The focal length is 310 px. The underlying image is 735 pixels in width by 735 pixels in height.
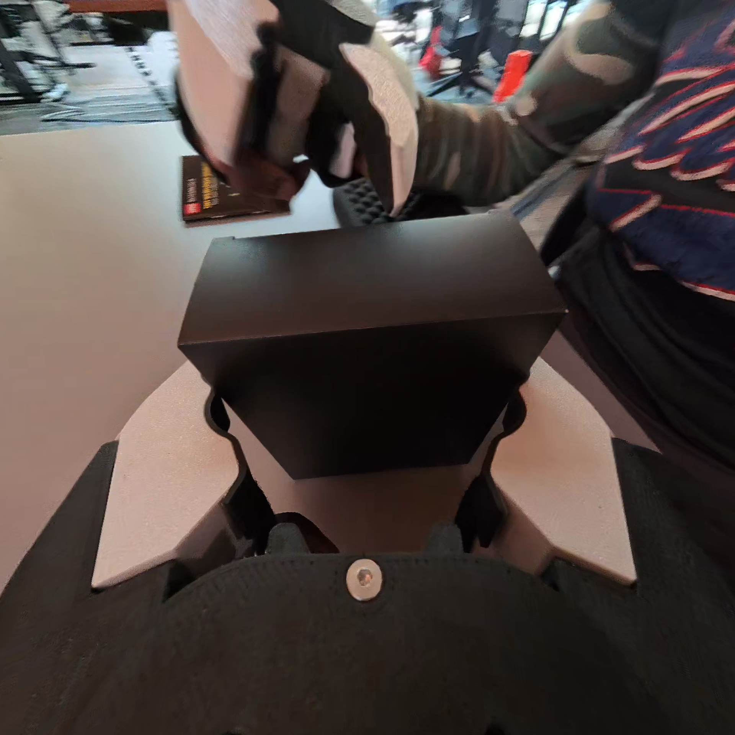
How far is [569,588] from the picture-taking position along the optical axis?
0.05 m

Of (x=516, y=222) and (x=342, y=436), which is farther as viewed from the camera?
(x=342, y=436)

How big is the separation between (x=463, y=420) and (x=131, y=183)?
0.50 m

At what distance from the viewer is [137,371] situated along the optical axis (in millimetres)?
222

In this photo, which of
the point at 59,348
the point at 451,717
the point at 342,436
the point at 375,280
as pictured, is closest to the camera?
the point at 451,717

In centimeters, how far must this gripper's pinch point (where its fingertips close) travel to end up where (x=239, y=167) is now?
10.9

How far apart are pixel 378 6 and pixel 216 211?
491.4 cm

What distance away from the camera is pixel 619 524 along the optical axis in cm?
6.0

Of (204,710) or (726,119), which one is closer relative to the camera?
(204,710)

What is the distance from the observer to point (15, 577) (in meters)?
0.05

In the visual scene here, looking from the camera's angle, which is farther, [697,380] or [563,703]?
[697,380]

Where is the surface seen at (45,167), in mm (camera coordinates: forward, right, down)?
(422, -441, -274)

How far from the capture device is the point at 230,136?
8.7cm

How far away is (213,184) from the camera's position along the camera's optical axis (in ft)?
1.16

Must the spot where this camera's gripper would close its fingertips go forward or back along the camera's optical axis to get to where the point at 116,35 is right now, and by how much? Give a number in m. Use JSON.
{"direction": "forward", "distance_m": 1.075}

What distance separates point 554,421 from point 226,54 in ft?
0.45

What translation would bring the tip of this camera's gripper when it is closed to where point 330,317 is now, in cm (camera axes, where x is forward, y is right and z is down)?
(-6.5, -0.9, -0.3)

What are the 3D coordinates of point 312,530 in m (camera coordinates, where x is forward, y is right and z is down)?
(0.161, -0.028, 0.085)

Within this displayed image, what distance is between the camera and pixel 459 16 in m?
2.13

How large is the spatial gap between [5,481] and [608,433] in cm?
28.9

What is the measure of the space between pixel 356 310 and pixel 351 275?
0.042ft

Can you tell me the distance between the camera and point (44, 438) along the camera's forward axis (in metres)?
0.19

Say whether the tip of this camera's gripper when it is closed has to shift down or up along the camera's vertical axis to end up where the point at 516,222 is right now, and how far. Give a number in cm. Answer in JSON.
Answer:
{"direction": "up", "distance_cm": 3.5}

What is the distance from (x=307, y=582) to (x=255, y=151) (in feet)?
0.61

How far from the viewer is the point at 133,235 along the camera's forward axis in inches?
12.76

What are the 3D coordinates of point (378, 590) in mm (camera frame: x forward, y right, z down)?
(49, 2, 36)

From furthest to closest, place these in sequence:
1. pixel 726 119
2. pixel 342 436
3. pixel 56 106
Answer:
pixel 56 106, pixel 726 119, pixel 342 436
